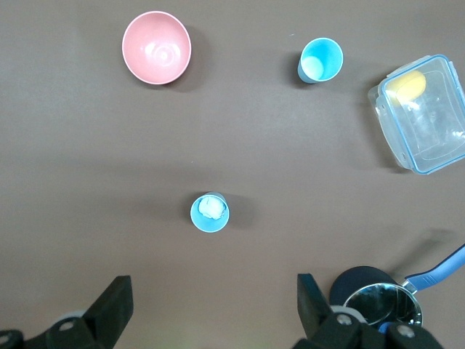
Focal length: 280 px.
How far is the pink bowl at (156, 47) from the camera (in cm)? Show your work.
Physical size ~ 13.7 cm
Opposite edges: (122, 47), (191, 47)
Apparent size = 191 - 122 = 69 px
Distance = focal length * physical size / apparent size = 280 * 13.7 / 69 = 55.6 cm
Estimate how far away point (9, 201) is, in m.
0.65
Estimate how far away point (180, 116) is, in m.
0.61
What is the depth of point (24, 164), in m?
0.63
